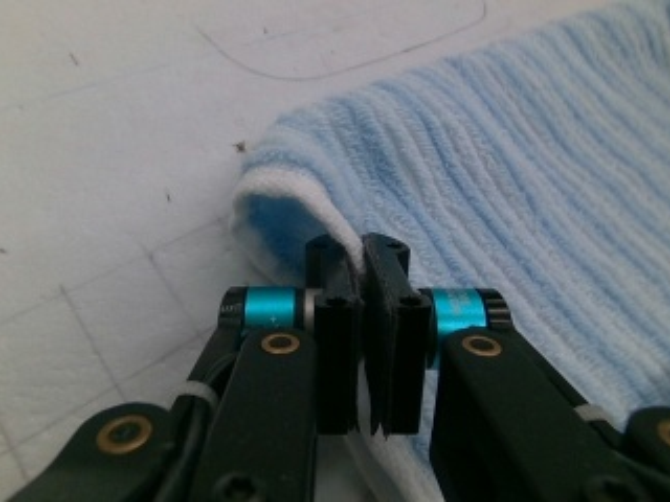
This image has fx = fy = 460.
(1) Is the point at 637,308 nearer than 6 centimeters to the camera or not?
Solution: No.
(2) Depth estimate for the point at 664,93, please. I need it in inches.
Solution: 8.2 inches.
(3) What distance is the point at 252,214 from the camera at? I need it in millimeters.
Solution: 97 millimeters.
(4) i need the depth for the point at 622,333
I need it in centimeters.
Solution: 12.1 centimeters.
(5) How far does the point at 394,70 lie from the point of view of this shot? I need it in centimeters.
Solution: 17.3 centimeters.
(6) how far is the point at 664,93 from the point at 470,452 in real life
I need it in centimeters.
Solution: 21.5 centimeters.
